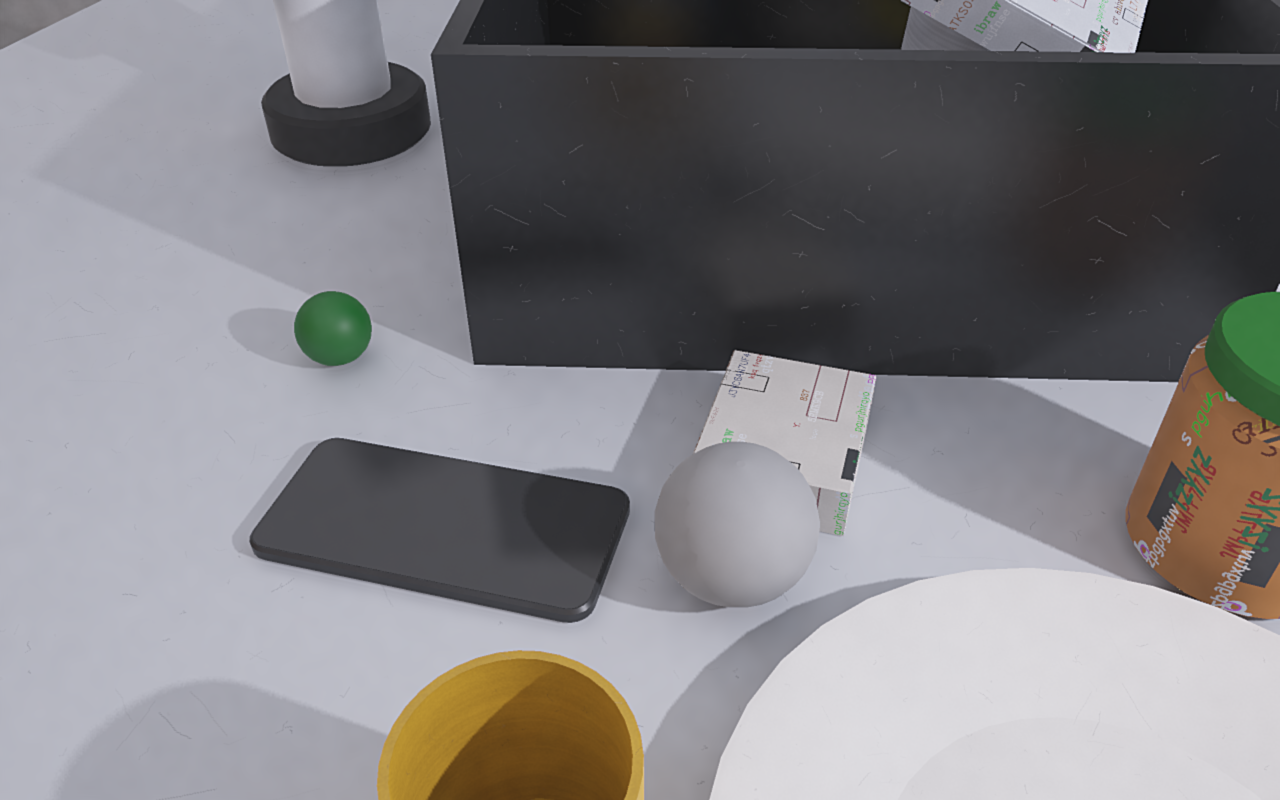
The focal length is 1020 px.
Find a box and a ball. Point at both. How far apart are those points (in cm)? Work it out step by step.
Box: at (797, 422), depth ≈ 47.1 cm
Ball: at (332, 328), depth ≈ 52.5 cm
Gap in the image plane ≈ 23.5 cm
Depth gap = 52.5 - 47.1 = 5.4 cm
Total distance = √(gap in the image plane² + depth gap²) = √(23.5² + 5.4²) = 24.1 cm
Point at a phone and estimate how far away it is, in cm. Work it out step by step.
Position in the image: (447, 528)
Edges: (282, 490), (612, 559)
Size in pixels = √((612 - 282)² + (559 - 490)²) = 337 px
Actual size ≈ 15.7 cm
Depth = focal length × actual size / size in pixels = 1020 × 15.7 / 337 = 47.5 cm
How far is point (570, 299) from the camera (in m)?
0.52
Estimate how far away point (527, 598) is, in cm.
41.8
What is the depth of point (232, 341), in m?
0.57
